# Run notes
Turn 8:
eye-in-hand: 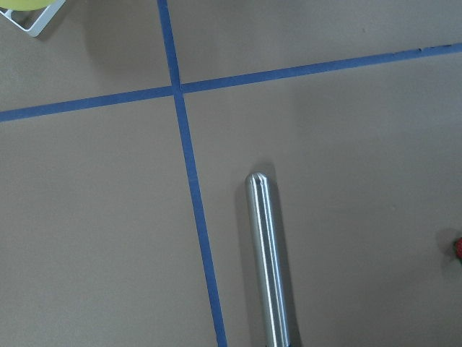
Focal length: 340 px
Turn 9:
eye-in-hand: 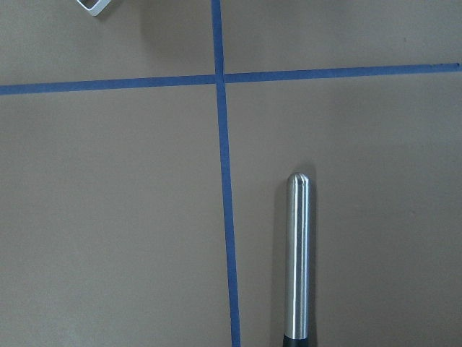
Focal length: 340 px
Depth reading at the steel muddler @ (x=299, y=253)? 36.3 centimetres, roughly.
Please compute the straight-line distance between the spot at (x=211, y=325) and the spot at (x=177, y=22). Roughly 33.1 centimetres in a straight line.
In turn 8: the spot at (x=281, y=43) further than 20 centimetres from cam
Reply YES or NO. YES
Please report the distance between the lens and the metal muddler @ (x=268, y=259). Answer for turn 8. Somewhere near 33.6 centimetres.
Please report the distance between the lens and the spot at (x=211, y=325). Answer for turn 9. The spot at (x=211, y=325) sits about 37.2 centimetres away.
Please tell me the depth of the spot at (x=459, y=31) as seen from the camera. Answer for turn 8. About 36.6 centimetres from the camera.
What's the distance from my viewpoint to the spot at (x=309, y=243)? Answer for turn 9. 37.1 centimetres or so.
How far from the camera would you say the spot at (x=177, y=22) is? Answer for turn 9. Somewhere near 35.6 centimetres.
